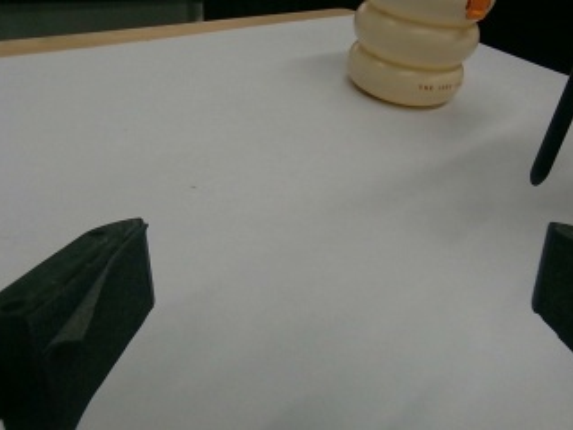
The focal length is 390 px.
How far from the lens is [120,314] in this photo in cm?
7.6

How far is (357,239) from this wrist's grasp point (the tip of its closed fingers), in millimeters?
92

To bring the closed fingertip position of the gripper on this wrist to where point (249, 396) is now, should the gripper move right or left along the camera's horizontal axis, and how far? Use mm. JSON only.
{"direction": "left", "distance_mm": 27}

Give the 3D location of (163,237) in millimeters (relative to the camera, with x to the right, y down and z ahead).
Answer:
(-59, 11, 190)

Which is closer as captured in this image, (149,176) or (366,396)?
(366,396)

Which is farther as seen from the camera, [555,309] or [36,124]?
[36,124]

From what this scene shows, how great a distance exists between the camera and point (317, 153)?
0.855 feet

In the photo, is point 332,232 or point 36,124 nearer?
point 332,232

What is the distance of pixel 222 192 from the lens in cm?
22.0

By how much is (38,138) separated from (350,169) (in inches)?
7.58

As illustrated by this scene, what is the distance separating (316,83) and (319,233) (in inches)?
7.70

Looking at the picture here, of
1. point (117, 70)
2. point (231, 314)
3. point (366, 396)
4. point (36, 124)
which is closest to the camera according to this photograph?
point (366, 396)

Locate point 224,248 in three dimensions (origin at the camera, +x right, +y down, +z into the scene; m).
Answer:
(-0.029, 0.016, 0.189)

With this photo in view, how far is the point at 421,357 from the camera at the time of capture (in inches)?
6.08

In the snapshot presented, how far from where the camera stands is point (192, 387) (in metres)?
0.137

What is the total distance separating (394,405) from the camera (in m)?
0.139

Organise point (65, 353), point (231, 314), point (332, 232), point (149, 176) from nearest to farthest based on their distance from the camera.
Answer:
point (65, 353) < point (231, 314) < point (332, 232) < point (149, 176)

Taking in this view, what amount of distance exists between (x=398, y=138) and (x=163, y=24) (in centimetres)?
166.7

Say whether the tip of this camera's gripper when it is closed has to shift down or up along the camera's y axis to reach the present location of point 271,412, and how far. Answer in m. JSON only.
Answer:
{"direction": "down", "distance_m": 0.060}

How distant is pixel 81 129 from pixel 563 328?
270 mm

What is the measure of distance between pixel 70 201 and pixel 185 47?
0.778 feet

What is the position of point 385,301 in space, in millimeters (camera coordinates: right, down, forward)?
(45, 39, 173)

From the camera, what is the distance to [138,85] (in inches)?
12.22

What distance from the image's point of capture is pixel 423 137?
293mm

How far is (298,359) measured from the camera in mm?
149

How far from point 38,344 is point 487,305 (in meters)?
0.179

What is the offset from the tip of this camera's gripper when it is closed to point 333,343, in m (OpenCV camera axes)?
(0.005, 0.044, 0.043)
